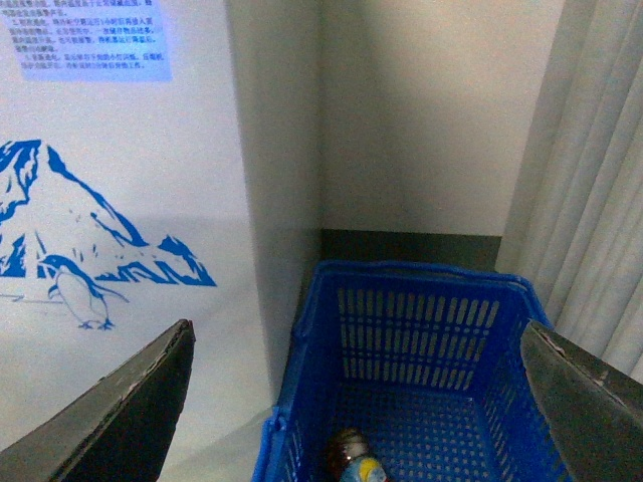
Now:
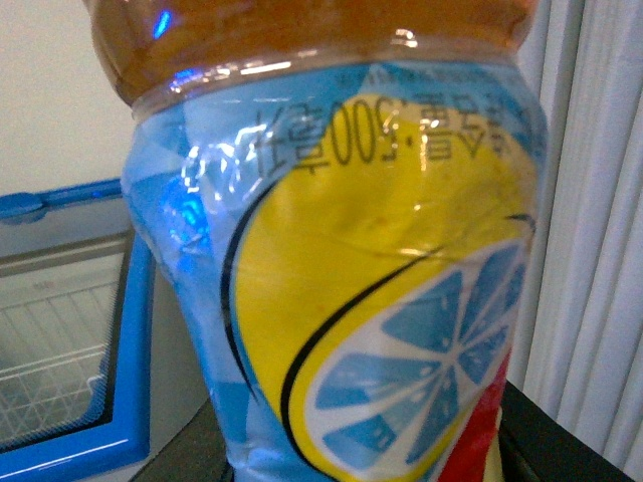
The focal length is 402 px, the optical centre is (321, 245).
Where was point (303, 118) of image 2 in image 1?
out of view
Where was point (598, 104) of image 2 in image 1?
out of view
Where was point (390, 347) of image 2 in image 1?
out of view
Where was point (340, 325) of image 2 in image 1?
out of view
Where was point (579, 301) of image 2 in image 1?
out of view
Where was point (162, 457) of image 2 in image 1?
on the gripper
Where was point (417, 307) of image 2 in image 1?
out of view
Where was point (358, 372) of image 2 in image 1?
out of view
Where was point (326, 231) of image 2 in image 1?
out of view
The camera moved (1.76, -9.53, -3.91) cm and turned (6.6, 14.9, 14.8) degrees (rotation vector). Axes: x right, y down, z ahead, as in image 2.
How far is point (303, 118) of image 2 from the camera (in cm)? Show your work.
Same point in image 1: out of view, so can't triangulate
Estimated depth ≈ 6.7 cm
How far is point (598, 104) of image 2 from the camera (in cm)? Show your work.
Same point in image 1: out of view, so can't triangulate
Estimated depth ≈ 32.6 cm
